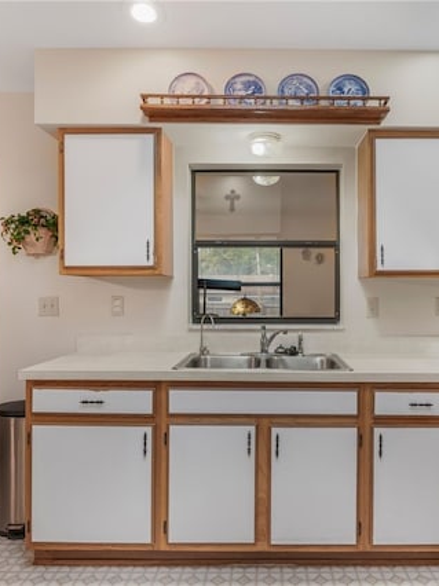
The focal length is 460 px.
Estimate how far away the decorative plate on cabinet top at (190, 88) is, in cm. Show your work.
Endpoints: (168, 88), (212, 88)
Real size: about 22.2 cm
Apparent size = 212 - 168 = 44 px
Depth = focal length * real size / apparent size = 460 * 22.2 / 44 = 232.1 cm
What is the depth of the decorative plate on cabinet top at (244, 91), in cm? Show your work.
Endpoints: (224, 89), (265, 89)
Real size: about 21.1 cm
Apparent size = 265 - 224 = 41 px
Depth = focal length * real size / apparent size = 460 * 21.1 / 41 = 236.7 cm
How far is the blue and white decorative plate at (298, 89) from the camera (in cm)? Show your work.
Endpoints: (277, 90), (318, 90)
Real size: about 21.3 cm
Apparent size = 318 - 277 = 41 px
Depth = focal length * real size / apparent size = 460 * 21.3 / 41 = 239.0 cm
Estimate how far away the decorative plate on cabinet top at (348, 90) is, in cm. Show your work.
Endpoints: (327, 90), (369, 90)
Real size: about 21.3 cm
Apparent size = 369 - 327 = 42 px
Depth = focal length * real size / apparent size = 460 * 21.3 / 42 = 233.3 cm
